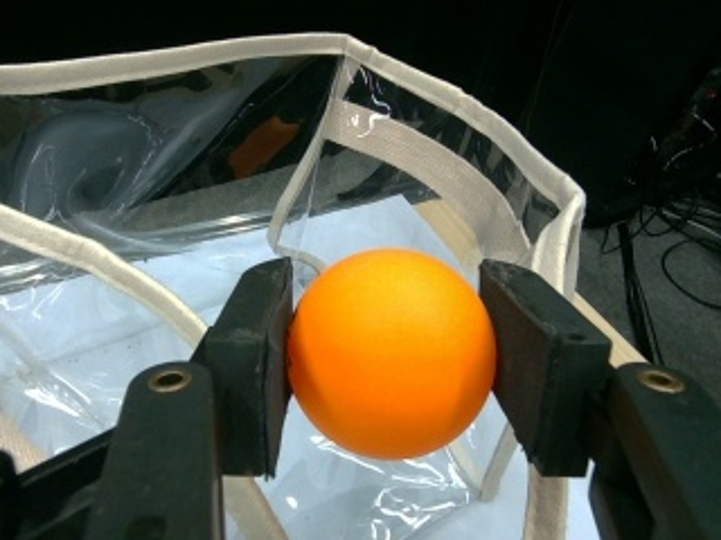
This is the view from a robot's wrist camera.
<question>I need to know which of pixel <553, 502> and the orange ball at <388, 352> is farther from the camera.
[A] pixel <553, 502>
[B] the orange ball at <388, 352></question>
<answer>[A]</answer>
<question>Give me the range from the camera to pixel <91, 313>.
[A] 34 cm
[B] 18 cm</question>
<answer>[A]</answer>
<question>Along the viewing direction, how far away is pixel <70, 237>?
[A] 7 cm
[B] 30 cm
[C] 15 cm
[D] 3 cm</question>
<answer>[C]</answer>
